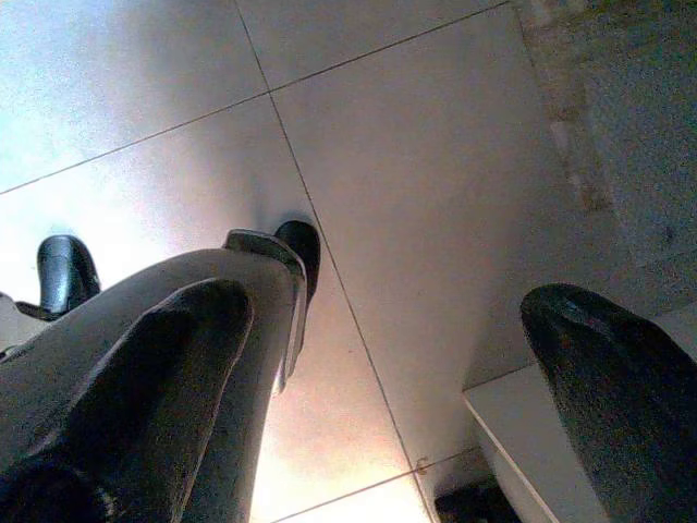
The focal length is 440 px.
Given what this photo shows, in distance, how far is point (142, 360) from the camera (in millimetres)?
67

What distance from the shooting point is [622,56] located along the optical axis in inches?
22.45

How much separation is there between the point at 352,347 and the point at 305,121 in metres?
0.30

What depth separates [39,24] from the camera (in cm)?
53.7

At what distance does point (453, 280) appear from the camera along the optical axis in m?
0.60

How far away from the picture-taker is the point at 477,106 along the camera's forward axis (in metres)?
0.57

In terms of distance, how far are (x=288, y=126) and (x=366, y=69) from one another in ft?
0.40

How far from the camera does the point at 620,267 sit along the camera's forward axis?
608 mm

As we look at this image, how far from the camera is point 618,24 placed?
56.6 centimetres

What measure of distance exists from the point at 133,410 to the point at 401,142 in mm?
545

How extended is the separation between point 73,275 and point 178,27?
0.34 metres

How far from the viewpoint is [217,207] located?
57.0cm

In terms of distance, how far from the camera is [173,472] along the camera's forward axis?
6.7cm

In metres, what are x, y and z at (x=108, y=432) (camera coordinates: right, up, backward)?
(-0.031, -0.023, -0.057)

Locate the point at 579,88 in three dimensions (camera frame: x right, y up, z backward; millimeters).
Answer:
(302, 219, -574)

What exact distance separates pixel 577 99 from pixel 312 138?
13.82 inches

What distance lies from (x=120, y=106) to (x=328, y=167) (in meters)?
0.27

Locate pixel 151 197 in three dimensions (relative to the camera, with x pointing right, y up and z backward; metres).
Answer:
(-0.252, 0.076, -0.566)
